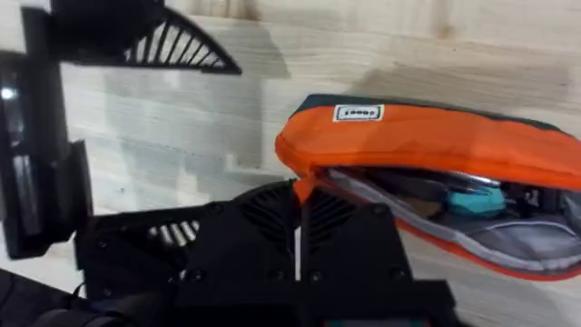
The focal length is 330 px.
please estimate depth for the point at (396, 103)
No need to be exact.
288 mm
Who's farther from the camera here, the point at (441, 18) or the point at (173, 276)?
the point at (441, 18)
The point at (13, 212) nearer to the lens than the bag at pixel (436, 146)?
yes
